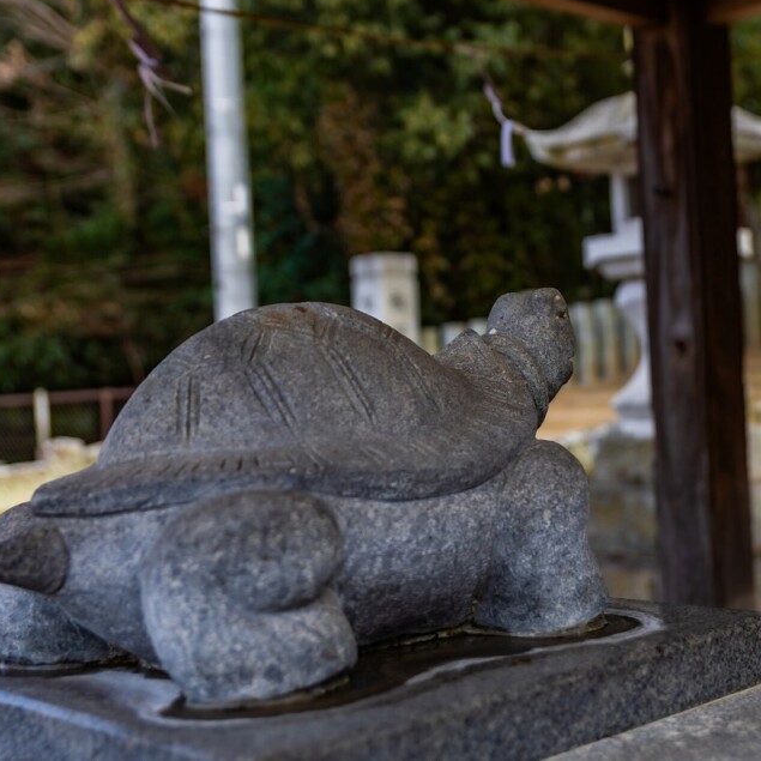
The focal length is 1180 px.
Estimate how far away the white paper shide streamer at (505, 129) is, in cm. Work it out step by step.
Edges: (489, 79), (510, 168)
Actual span ≈ 33.1 cm
Apparent span = √((510 − 489)² + (168 − 79)²) = 91 px
Depth = focal length × actual span ÷ apparent span = 1180 × 33.1 ÷ 91 = 429.2 cm
